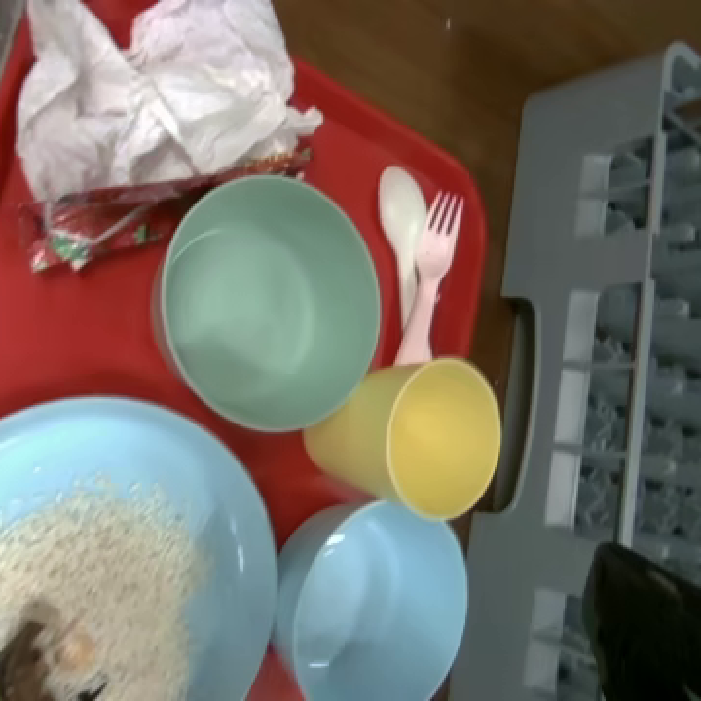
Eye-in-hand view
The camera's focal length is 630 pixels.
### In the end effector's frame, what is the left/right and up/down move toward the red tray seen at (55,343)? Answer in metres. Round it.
0.10 left and 0.05 down

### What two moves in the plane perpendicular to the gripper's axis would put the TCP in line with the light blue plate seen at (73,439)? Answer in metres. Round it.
0.10 left and 0.09 down

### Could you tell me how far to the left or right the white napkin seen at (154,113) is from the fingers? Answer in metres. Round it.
0.06 left

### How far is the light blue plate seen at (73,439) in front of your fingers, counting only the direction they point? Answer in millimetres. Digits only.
169

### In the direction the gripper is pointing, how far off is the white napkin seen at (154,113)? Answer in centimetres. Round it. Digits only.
23

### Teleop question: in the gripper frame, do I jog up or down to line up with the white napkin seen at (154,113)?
up

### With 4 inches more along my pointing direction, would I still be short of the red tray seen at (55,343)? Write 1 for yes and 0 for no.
1

